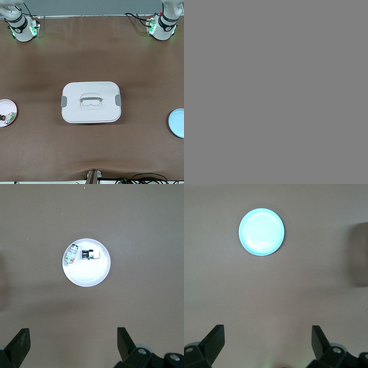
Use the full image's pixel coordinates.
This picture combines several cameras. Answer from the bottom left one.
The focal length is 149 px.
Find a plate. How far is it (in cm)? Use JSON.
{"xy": [86, 278], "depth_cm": 58.9}
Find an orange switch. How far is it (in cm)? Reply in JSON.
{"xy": [89, 254], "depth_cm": 57.4}
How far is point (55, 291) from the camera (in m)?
0.600
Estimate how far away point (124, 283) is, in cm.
58.8
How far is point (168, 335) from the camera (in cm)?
60.3
